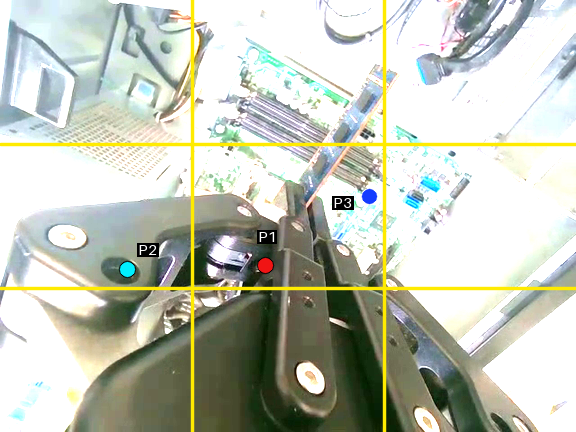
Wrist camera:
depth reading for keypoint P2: 2.8 inches.
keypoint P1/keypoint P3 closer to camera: Keypoint P1.
